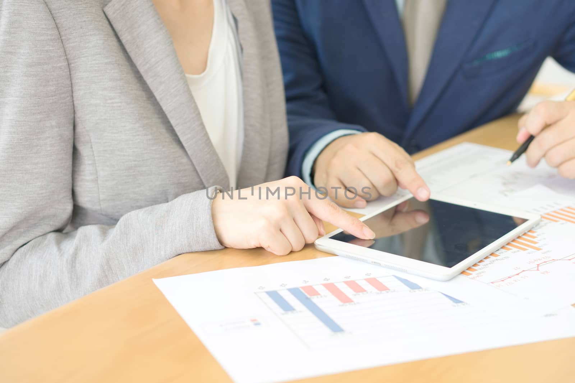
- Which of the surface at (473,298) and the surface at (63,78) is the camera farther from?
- The farther one is the surface at (63,78).
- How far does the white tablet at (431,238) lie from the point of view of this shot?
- About 817 millimetres.
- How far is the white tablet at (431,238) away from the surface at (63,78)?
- They're about 419 millimetres apart.
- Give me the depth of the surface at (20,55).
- Somewhere near 805 millimetres.
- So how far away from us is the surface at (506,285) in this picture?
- 737 millimetres.
